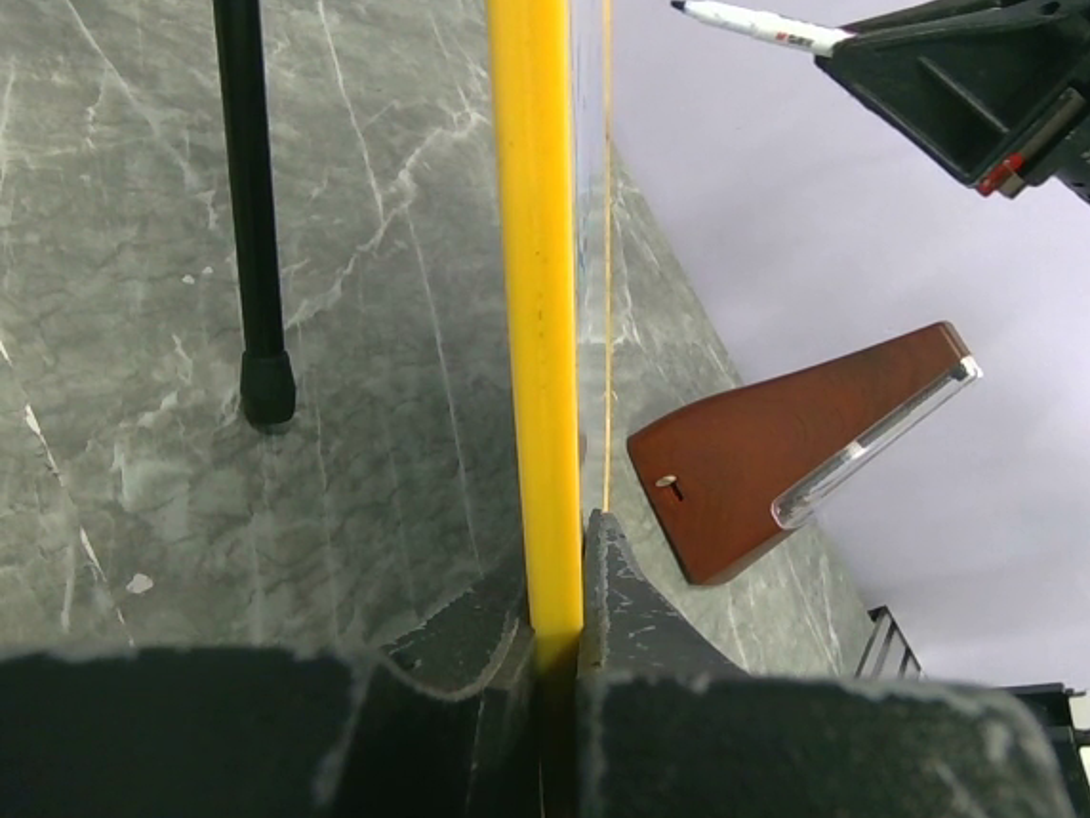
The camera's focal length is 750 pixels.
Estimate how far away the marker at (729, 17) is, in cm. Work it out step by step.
Actual span ≈ 6.6 cm
Edge pixels: (670, 3), (835, 44)
Apparent span = sqrt((835 - 670)^2 + (44 - 3)^2) = 170 px
Depth = focal length * actual span / apparent span = 750 * 6.6 / 170 = 29.1 cm
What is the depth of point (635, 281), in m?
0.630
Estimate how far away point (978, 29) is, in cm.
28.0
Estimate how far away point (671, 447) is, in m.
0.464
